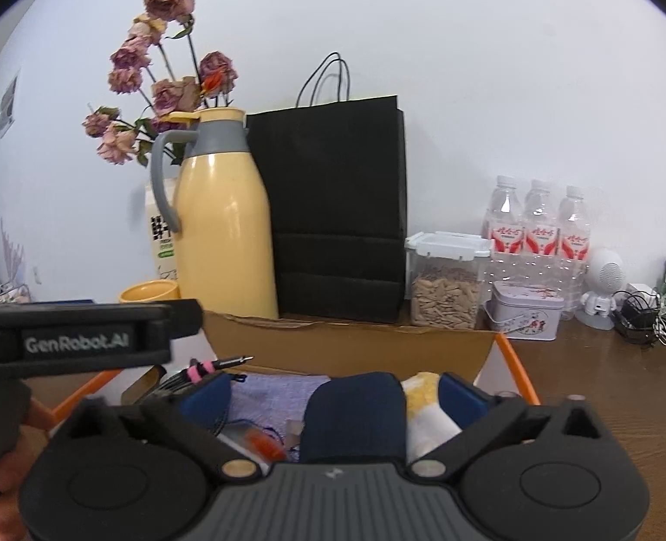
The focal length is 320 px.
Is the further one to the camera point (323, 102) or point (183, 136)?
point (323, 102)

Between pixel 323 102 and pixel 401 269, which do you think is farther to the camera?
pixel 323 102

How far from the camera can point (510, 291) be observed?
410mm

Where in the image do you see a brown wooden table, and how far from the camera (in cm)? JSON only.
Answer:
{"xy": [595, 396], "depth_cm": 25.0}

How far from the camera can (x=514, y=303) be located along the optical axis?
0.389 m

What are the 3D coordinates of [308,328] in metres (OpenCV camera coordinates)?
(-0.024, 0.057, 0.312)

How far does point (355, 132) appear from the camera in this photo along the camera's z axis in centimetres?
42.1

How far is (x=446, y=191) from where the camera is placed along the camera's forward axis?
1.662 feet

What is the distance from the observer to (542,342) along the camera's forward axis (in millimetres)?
380

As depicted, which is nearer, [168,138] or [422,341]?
[422,341]

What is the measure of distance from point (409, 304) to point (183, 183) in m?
0.376

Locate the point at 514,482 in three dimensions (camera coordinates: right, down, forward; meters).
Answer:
(0.034, 0.039, 0.043)

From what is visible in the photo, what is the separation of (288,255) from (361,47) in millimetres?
397

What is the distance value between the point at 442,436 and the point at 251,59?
0.685 meters

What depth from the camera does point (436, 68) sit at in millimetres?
450

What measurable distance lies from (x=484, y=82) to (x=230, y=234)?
470 mm

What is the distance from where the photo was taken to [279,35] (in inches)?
19.94

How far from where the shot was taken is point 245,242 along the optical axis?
39.1 centimetres
